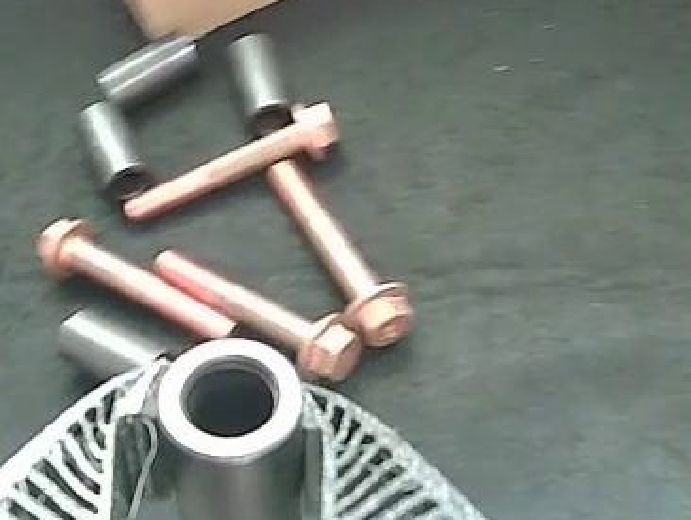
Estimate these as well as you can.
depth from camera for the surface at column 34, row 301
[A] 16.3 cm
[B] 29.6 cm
B

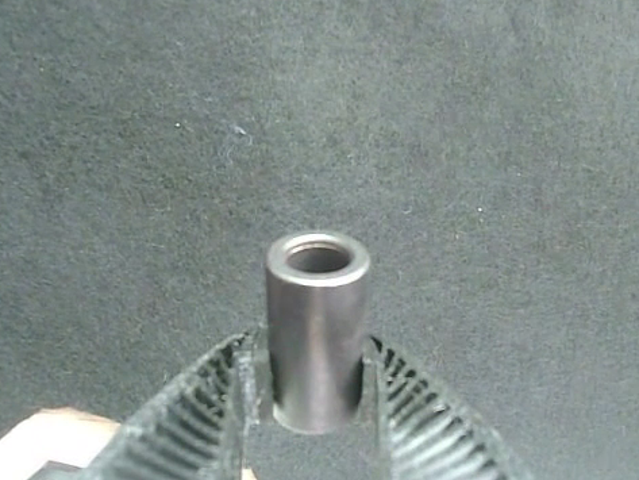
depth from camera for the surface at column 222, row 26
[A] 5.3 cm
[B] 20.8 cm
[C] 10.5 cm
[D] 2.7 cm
B

